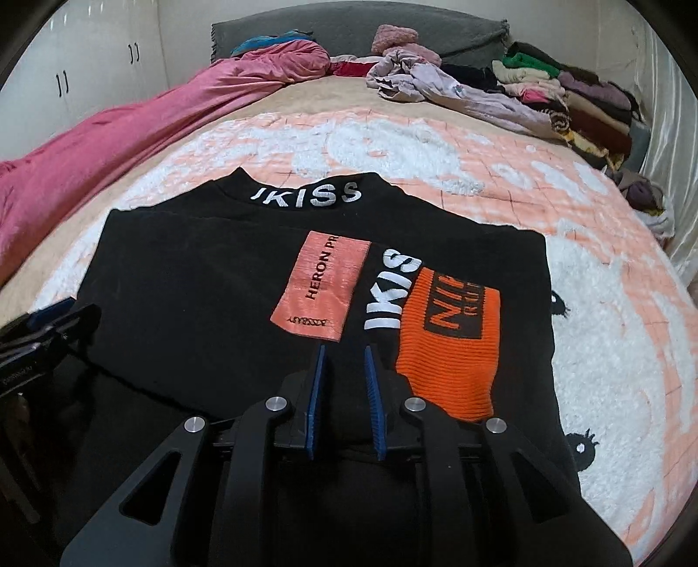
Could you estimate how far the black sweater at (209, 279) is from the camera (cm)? 14.6 cm
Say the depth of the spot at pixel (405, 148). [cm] 31.9 cm
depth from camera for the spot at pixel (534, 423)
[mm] 93 mm
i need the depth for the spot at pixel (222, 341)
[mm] 122 mm
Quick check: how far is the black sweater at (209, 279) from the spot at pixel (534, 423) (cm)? 19.4 cm
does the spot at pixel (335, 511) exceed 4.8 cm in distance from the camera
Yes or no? yes
